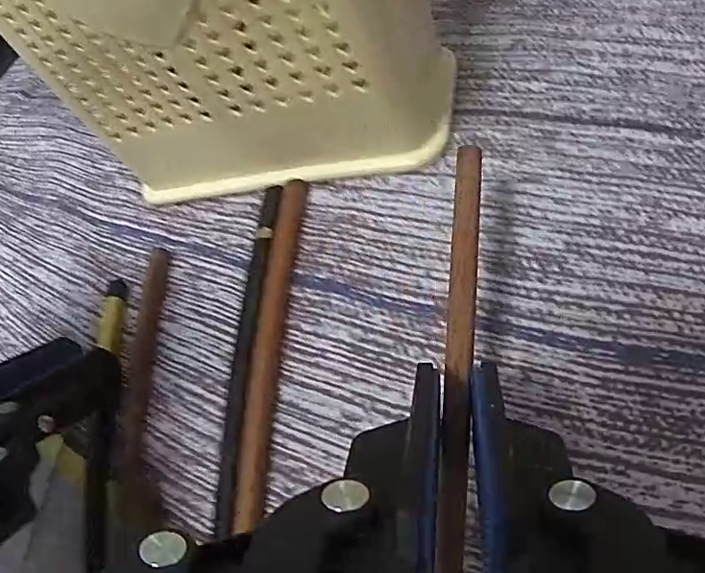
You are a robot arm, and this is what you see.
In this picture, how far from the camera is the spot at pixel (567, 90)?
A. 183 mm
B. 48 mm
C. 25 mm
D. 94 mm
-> A.
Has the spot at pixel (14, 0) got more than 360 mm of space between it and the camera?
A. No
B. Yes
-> A.
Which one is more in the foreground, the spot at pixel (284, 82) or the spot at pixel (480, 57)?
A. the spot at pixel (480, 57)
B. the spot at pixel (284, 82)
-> B.
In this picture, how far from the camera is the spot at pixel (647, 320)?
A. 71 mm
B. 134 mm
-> B.
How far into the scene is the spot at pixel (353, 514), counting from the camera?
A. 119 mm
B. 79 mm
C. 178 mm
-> B.
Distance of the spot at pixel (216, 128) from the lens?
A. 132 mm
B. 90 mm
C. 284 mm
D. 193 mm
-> D.
